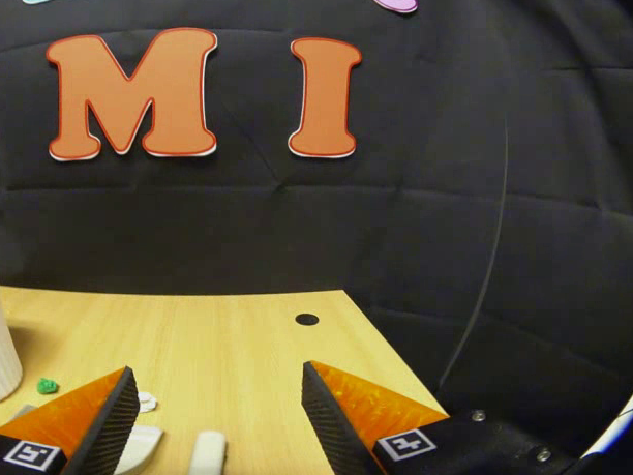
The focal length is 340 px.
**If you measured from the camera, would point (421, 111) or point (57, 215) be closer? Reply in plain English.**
Point (57, 215) is closer.

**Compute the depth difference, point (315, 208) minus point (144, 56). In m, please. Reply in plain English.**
Estimated 0.258 m.

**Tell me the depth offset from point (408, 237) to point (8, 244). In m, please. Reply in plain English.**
Looks like -0.328 m.

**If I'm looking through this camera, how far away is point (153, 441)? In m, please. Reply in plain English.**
Around 0.299 m.

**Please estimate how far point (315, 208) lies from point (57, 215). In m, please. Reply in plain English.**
It comes to 0.542 m.

